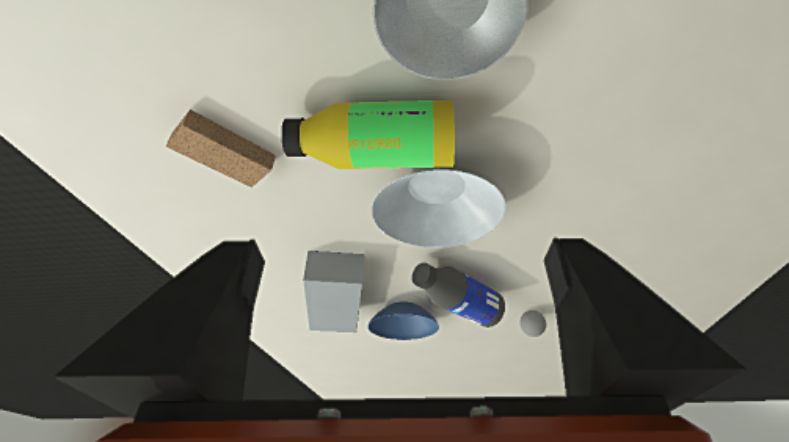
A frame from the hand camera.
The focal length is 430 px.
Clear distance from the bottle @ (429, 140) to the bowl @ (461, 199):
0.7 cm
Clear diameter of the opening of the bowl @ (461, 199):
12.3 cm
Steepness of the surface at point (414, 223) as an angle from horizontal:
42 deg
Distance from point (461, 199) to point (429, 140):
13.6 cm
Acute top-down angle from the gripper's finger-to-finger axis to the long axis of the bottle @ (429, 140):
3 deg
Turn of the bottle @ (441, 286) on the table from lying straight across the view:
45 deg
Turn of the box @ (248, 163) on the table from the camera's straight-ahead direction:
48 deg
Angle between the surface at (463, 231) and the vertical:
46 deg
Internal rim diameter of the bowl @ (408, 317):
10.6 cm
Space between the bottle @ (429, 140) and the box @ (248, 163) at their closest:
4.2 cm
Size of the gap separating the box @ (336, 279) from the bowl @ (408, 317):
1.5 cm
